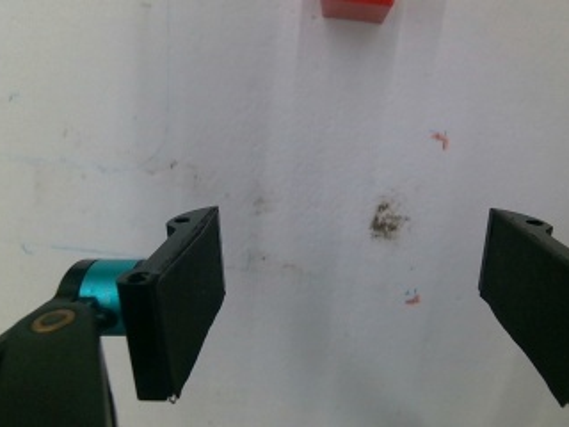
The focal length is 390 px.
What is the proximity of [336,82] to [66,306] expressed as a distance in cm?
17.2

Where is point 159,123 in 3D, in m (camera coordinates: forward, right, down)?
(0.221, -0.069, -0.050)

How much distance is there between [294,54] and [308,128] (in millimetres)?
39

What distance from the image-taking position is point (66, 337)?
0.209 ft

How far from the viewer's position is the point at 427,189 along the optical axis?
0.212 meters

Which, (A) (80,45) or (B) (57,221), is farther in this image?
(B) (57,221)

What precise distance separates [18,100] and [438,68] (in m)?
0.232

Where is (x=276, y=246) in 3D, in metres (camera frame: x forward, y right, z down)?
(0.231, -0.004, 0.019)

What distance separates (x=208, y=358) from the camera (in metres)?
0.256

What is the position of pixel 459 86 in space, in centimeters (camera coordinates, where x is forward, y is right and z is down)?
(19.7, 9.3, -6.7)

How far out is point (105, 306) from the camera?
79mm

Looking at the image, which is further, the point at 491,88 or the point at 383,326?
the point at 383,326

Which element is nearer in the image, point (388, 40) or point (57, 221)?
point (388, 40)

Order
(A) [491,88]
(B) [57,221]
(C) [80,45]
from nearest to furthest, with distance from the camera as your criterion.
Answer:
(A) [491,88] → (C) [80,45] → (B) [57,221]

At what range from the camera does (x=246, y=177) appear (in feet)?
0.731

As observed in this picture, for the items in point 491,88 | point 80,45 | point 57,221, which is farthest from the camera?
point 57,221

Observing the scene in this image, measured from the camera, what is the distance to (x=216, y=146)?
22.1cm

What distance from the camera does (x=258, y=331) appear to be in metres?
0.247

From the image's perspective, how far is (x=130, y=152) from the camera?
22.7cm

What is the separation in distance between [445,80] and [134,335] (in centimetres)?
19.2

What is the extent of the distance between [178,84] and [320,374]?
196 millimetres

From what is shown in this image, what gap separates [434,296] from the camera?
0.745 ft

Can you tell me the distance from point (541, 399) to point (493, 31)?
227 millimetres
